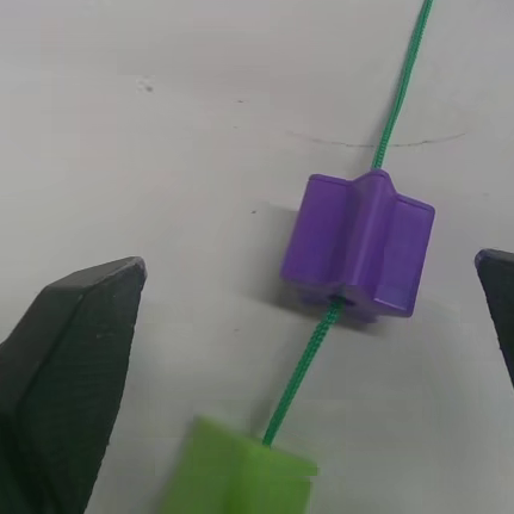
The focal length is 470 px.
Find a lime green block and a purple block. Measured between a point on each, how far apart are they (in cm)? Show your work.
Lime green block: pixel (228, 475), depth ≈ 9.1 cm
Purple block: pixel (358, 245), depth ≈ 9.7 cm
Difference across the image ≈ 5.1 cm
Depth difference = 9.7 - 9.1 = 0.6 cm
Total distance = sqrt(difference across the image^2 + depth difference^2) = sqrt(5.1^2 + 0.6^2) = 5.1 cm
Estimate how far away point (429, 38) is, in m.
0.15
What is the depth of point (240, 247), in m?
0.12
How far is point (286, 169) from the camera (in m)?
0.13
